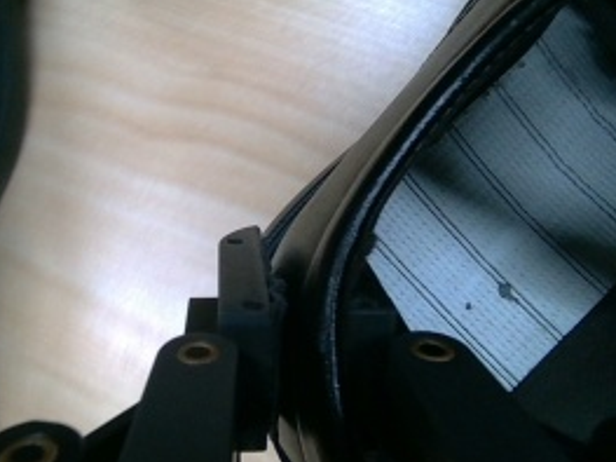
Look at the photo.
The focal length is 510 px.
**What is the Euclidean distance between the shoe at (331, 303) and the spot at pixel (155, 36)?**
Around 16.1 cm

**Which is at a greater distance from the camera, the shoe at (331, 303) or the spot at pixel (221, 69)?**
The spot at pixel (221, 69)

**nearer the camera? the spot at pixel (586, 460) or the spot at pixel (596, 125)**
The spot at pixel (586, 460)

